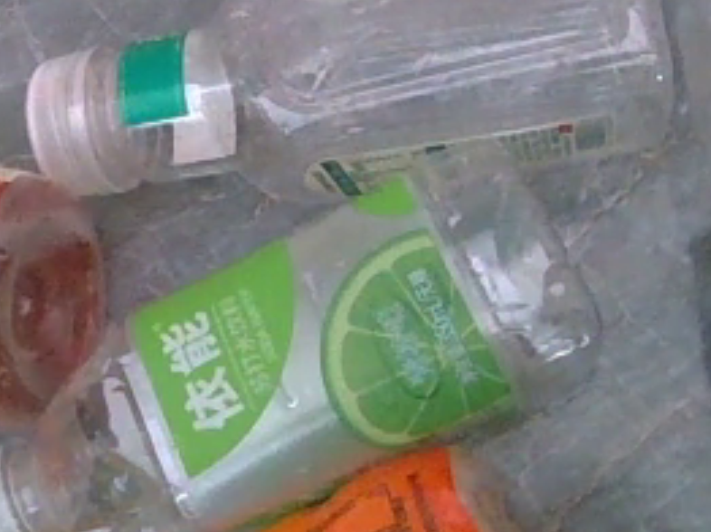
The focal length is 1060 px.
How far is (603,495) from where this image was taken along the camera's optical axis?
10.72 inches

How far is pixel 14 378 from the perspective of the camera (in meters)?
0.26

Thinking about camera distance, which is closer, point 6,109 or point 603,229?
point 603,229

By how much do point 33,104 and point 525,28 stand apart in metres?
0.13

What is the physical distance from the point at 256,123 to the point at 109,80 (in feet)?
0.15

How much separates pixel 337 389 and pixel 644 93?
95 millimetres

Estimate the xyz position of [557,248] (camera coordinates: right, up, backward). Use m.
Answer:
(0.043, 0.004, -0.235)

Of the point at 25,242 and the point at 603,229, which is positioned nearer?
the point at 25,242

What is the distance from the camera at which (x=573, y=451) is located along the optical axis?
0.905 ft

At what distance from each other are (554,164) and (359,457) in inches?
3.53

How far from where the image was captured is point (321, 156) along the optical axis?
25.8cm

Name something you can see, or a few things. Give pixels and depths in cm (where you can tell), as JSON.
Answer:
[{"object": "clear bottle", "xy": [430, 50]}, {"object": "green-labelled bottle", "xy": [294, 362], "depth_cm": 23.5}]

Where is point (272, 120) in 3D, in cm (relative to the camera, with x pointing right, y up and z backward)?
(-2.0, 3.5, -25.3)

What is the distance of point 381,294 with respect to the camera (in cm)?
23.4

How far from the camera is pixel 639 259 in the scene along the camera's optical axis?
28.3cm

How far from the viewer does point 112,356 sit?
248 millimetres

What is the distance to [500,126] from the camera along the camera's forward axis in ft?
0.81

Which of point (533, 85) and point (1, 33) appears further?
point (1, 33)
